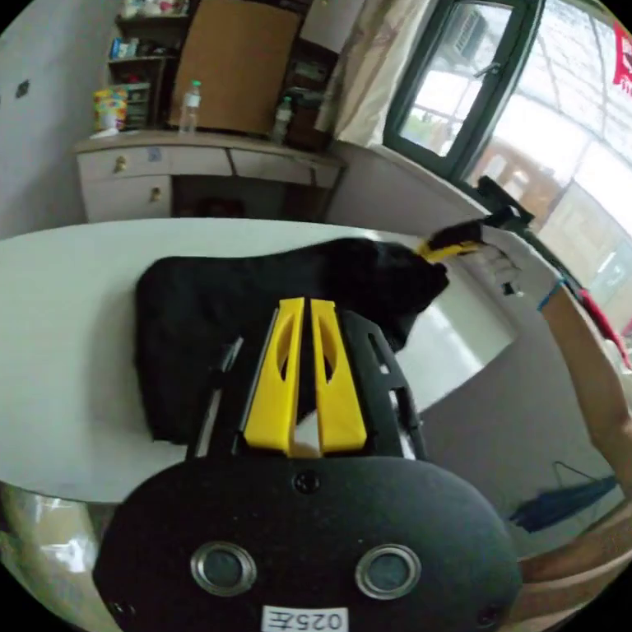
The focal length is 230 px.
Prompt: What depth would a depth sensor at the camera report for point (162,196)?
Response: 99.8 cm

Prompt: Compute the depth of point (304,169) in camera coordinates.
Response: 124.1 cm

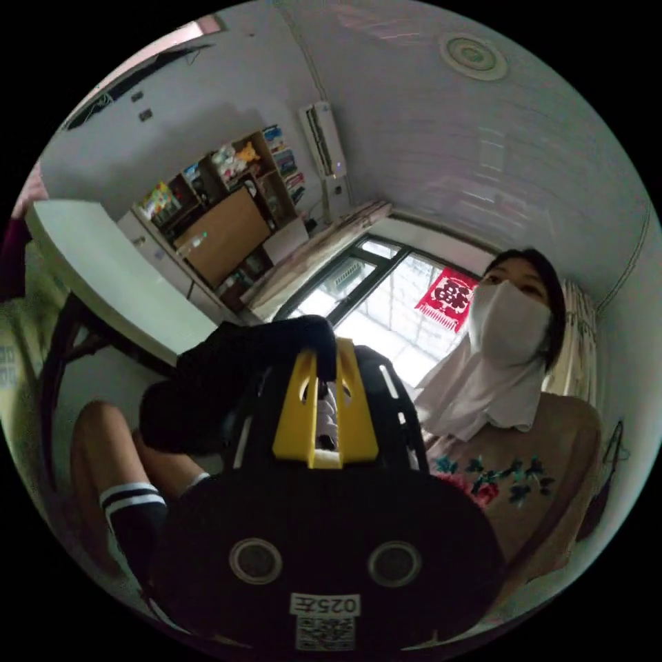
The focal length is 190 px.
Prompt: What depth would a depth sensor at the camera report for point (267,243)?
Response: 193.1 cm

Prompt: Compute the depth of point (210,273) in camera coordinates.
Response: 160.0 cm

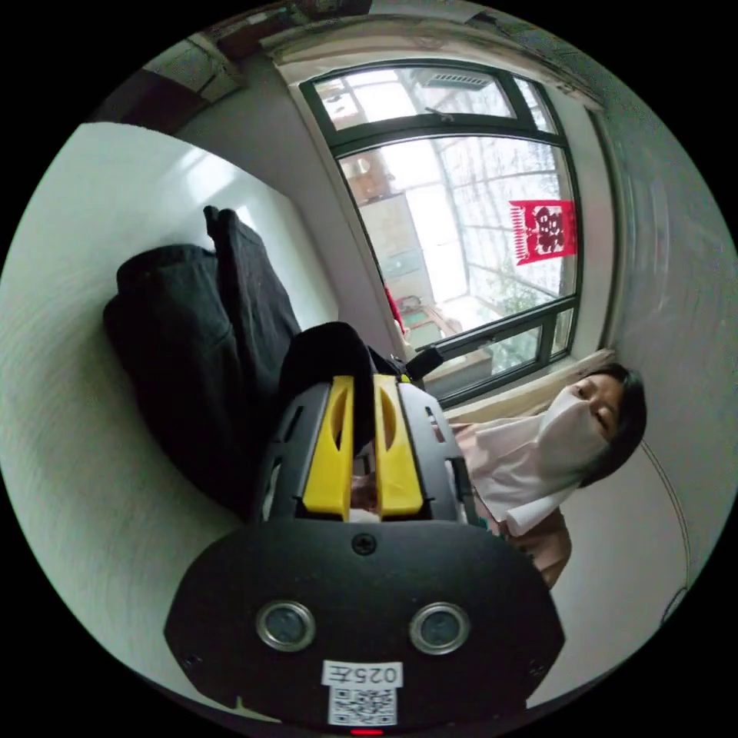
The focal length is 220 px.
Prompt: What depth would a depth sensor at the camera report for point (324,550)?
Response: 4.4 cm

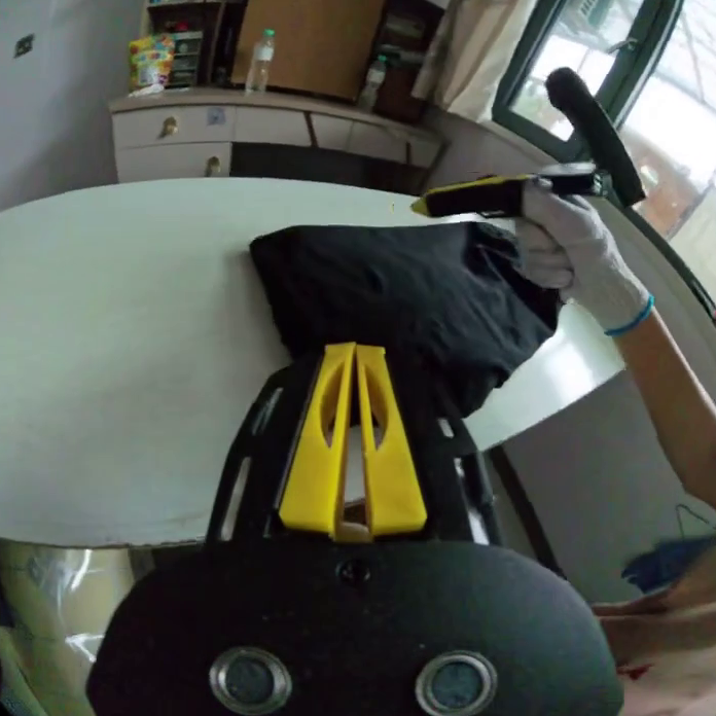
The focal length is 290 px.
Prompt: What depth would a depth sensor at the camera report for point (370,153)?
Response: 121.0 cm

